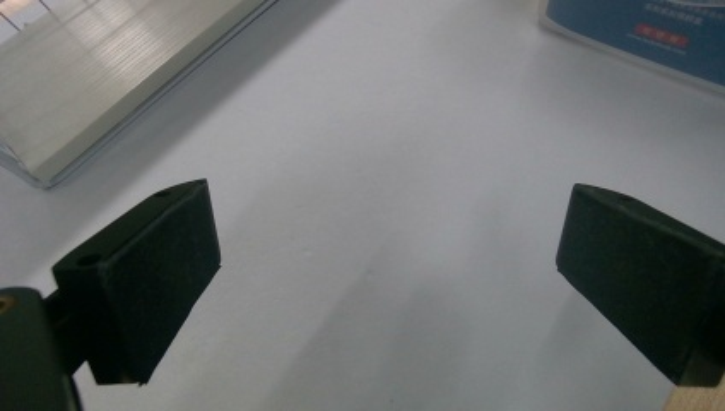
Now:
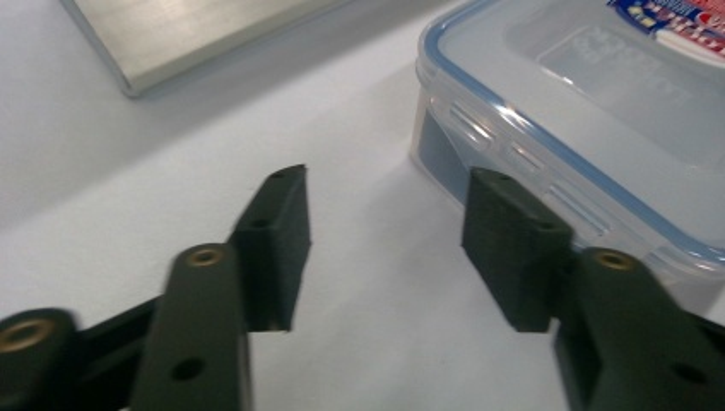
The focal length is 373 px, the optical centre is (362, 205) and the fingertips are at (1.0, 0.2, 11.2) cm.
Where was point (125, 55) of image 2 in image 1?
[29, 147]
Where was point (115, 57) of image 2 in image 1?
[17, 153]
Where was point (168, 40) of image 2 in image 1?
[67, 119]
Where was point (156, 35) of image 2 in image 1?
[54, 118]
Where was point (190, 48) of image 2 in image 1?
[95, 117]
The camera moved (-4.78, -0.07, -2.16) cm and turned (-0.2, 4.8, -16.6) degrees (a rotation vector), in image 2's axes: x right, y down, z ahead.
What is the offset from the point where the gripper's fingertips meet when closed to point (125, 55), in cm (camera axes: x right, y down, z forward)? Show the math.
Same point in image 1: (29, 147)
Lens distortion: small
Corrected for the turn = (29, 147) rotated by (0.2, -4.8, 16.6) degrees = (3, 36)
Parallax in x = 3 - 125 = -122 px
Pixels from centre = 3 - 362 = -359 px
Depth = (focal length × move right - pixels from centre × move ahead) / parallax = (373 × (-4.78) - (-359) × (-2.16)) / (-122) = (-1782.94 - 775.44) / (-122) = -2558.38 / (-122) = 21.0 cm
Right of the camera ≈ -13.5 cm
Down from the camera ≈ -8.6 cm
Offset = (right, down, depth) - fingertips = (-13.5, -8.6, 21.0) - (1.0, 0.2, 11.2) = (-14.5, -8.8, 9.8) cm
Between the fingers? no
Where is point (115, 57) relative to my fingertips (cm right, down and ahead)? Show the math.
Same point in image 1: (17, 153)
Lens distortion: small
Corrected for the turn = (17, 153) rotated by (0.2, -4.8, 16.6) degrees = (-13, 38)
Parallax in x = -13 - 115 = -128 px
Pixels from centre = -13 - 362 = -375 px
Depth = (focal length × move right - pixels from centre × move ahead) / parallax = (373 × (-4.78) - (-375) × (-2.16)) / (-128) = (-1782.94 - 810) / (-128) = -2592.94 / (-128) = 20.3 cm
Right of the camera ≈ -13.7 cm
Down from the camera ≈ -8.1 cm
Offset = (right, down, depth) - fingertips = (-13.7, -8.1, 20.3) - (1.0, 0.2, 11.2) = (-14.7, -8.3, 9.1) cm
Between the fingers? no
